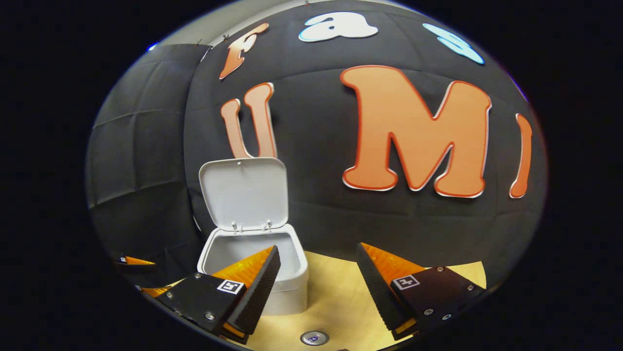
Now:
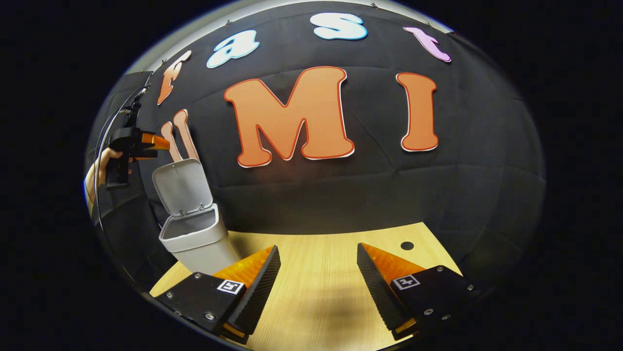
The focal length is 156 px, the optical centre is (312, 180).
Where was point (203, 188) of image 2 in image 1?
[277, 202]
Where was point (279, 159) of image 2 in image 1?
[403, 187]
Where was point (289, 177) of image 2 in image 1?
[403, 210]
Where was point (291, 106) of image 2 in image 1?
[441, 121]
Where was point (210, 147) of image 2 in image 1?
[300, 146]
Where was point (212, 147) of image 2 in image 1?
[304, 146]
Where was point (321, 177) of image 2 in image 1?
[438, 217]
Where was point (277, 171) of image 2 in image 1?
[391, 200]
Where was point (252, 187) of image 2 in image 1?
[350, 214]
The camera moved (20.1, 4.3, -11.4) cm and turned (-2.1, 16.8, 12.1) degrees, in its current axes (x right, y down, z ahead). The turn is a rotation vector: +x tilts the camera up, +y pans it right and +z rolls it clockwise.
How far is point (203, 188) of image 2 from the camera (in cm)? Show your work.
Same point in image 1: (277, 202)
Lens distortion: too large to triangulate
Depth: about 41.9 cm
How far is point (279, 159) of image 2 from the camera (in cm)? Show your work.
Same point in image 1: (403, 187)
Lens distortion: too large to triangulate
Depth: about 44.7 cm
